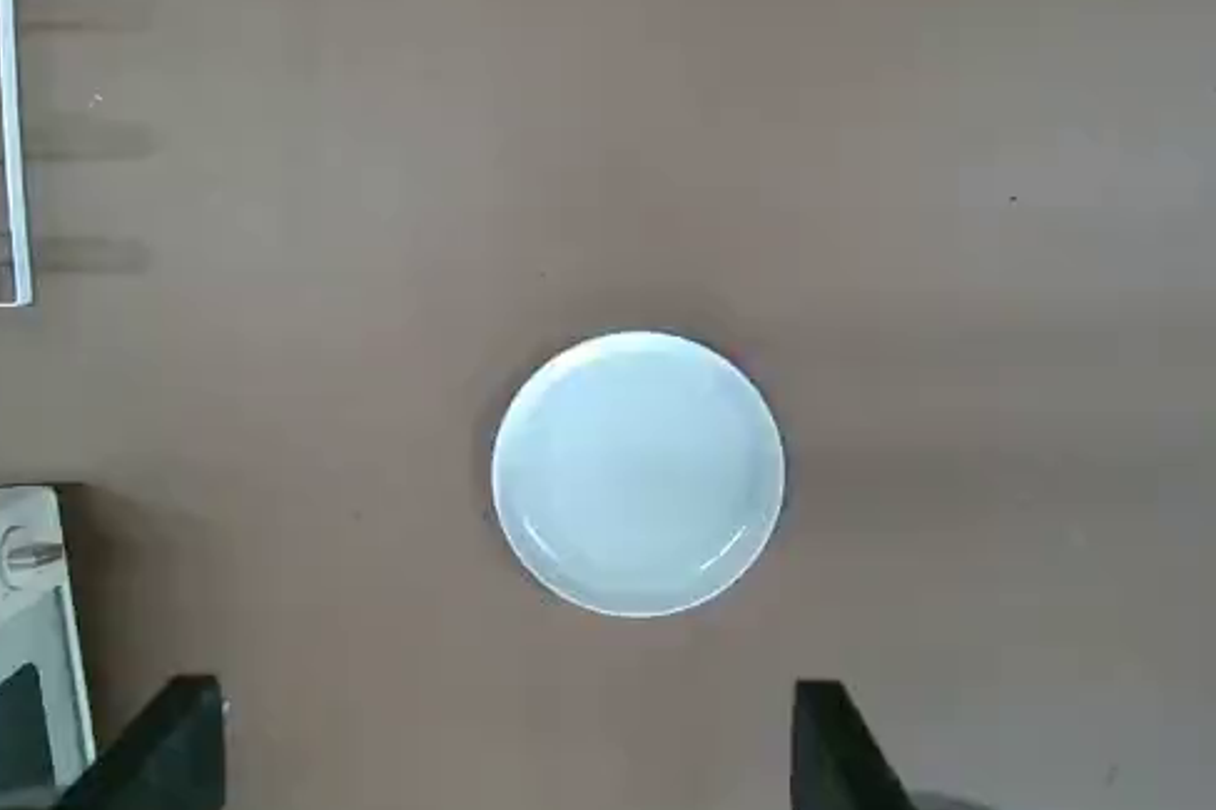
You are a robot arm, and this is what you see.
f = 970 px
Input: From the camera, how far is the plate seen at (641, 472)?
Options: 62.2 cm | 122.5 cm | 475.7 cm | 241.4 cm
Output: 62.2 cm
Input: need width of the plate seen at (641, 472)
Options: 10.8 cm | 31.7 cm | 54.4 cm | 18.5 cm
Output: 18.5 cm
